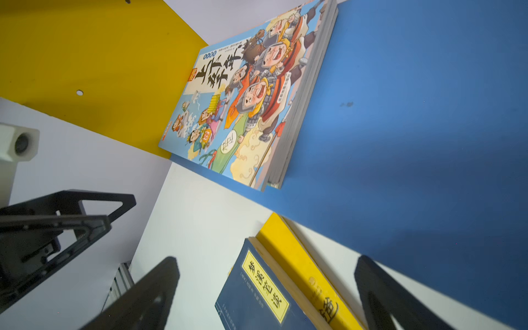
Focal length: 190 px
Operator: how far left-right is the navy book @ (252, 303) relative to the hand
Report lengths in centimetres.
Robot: 2 cm to the left
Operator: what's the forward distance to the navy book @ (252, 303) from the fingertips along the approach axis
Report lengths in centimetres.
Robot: 10 cm
